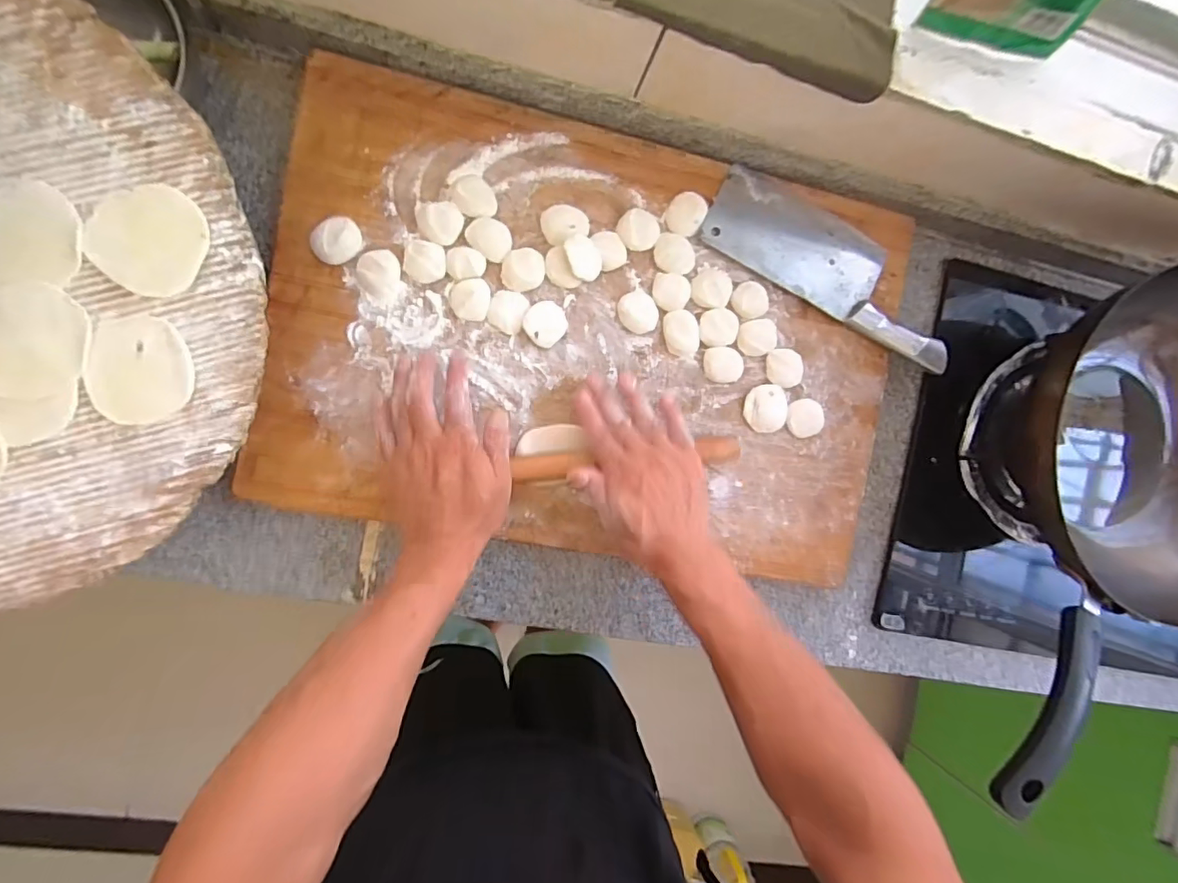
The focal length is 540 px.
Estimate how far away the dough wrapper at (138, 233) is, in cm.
36.3
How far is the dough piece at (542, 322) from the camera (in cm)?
49.9
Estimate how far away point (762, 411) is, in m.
0.530
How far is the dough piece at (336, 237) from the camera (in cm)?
46.7
